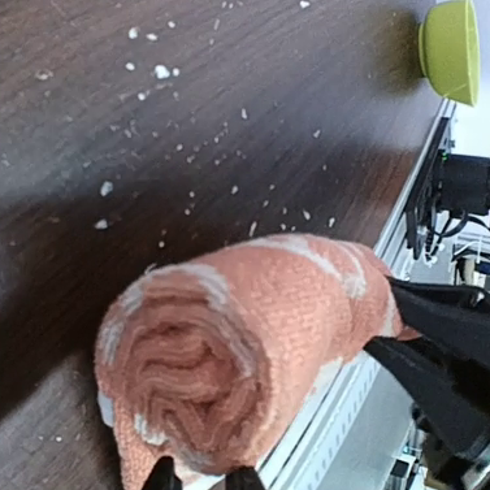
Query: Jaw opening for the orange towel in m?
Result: 0.048 m.
